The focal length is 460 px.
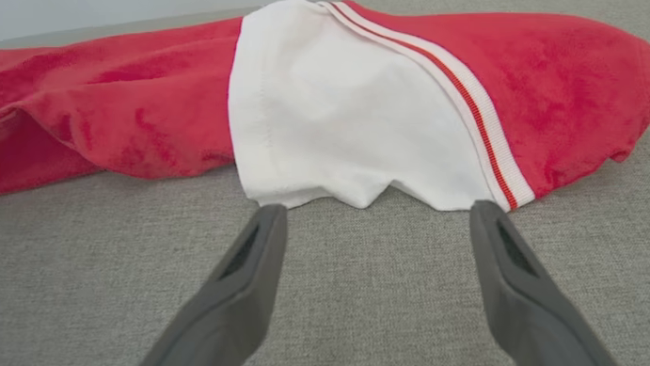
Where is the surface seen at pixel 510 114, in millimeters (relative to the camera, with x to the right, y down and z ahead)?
(80, -30, 190)

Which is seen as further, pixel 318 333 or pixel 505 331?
pixel 318 333

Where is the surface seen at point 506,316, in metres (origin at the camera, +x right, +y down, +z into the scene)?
(0.034, 0.025, 0.081)

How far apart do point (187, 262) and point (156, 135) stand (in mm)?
61

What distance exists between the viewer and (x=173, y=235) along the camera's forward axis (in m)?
0.215

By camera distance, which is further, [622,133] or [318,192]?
[318,192]

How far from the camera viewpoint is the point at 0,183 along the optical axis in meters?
0.252

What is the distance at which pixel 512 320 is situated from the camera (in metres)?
0.079

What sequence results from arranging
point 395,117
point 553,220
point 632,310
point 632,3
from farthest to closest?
point 632,3 → point 395,117 → point 553,220 → point 632,310

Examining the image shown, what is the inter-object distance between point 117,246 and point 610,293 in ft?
0.681

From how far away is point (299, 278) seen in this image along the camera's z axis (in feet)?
0.614

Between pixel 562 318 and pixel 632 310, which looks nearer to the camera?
pixel 562 318

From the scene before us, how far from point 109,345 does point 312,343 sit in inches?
3.10

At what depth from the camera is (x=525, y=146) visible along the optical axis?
0.188 m

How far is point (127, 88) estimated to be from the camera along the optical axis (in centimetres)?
23.2

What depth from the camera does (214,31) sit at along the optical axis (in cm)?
29.0

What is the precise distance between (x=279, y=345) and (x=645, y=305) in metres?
0.136

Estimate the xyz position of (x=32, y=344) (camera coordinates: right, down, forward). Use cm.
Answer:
(-11.4, 6.4, 19.2)

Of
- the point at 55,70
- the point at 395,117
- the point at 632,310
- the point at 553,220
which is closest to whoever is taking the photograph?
the point at 632,310

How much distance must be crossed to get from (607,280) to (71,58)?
312 mm

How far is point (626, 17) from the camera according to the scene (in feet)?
1.023

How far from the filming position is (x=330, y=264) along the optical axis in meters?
0.189

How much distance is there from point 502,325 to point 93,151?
20.2 cm
